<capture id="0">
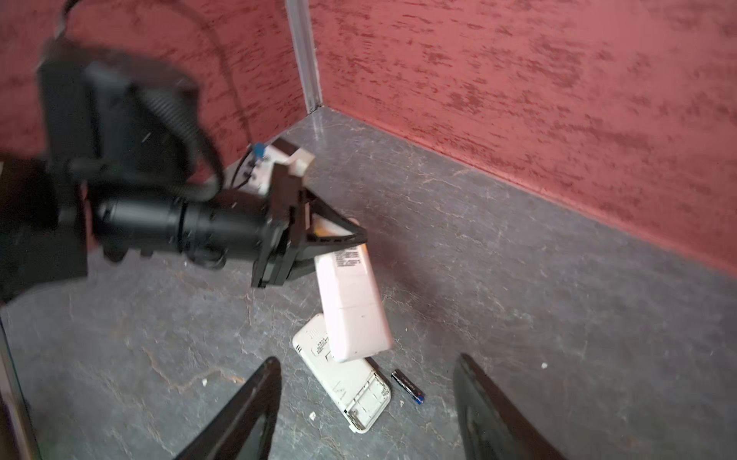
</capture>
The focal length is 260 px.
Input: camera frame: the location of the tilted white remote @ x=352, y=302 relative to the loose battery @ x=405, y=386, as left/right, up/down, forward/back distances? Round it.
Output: 2 inches left, 5 inches up, 3 inches back
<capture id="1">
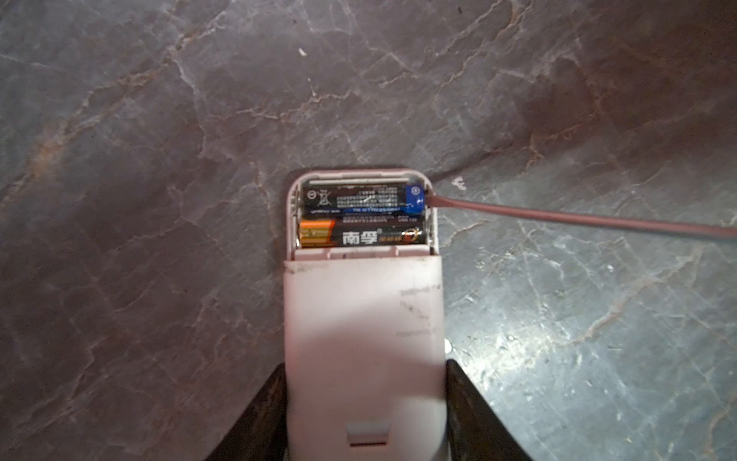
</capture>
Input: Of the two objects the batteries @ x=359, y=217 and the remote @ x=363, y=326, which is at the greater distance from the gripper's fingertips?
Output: the batteries
